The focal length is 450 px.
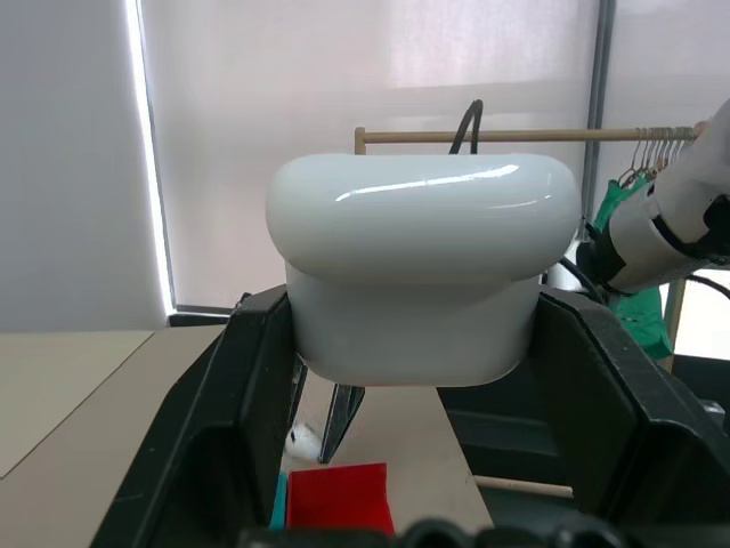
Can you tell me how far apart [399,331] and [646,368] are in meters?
0.04

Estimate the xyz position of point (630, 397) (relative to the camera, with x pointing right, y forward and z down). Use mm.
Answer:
(37, 61, 17)

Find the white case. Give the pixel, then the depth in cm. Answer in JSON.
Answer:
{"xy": [422, 268], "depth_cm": 7.6}

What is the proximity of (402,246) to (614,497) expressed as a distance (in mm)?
49

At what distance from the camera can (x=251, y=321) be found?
0.08 metres

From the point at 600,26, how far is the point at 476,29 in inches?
10.34

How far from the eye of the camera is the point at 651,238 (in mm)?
294

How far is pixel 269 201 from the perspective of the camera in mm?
78

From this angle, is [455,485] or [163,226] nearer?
[455,485]

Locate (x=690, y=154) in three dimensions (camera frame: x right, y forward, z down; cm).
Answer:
(19.1, 25.9, -7.1)

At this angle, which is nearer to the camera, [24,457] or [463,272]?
[463,272]

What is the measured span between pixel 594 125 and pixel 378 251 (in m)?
1.12

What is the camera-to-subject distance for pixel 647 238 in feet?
0.97

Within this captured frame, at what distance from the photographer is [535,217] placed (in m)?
0.07

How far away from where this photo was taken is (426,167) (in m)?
0.08

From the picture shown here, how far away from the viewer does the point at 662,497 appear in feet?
0.20

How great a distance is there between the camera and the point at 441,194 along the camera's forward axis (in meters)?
0.07

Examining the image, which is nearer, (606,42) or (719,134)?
(719,134)
